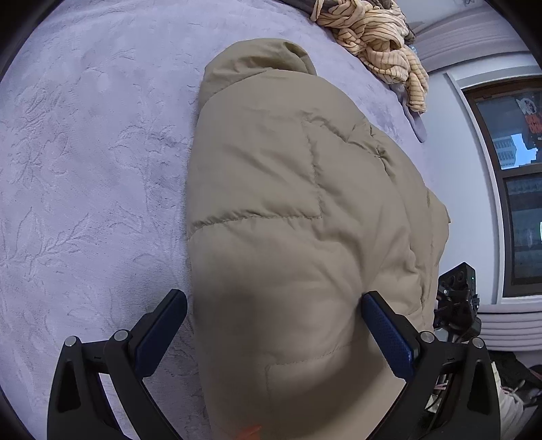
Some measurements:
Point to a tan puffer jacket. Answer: [298, 210]
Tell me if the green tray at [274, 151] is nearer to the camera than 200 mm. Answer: no green tray in view
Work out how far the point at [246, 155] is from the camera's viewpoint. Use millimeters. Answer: 105 mm
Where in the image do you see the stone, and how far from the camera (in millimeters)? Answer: not visible
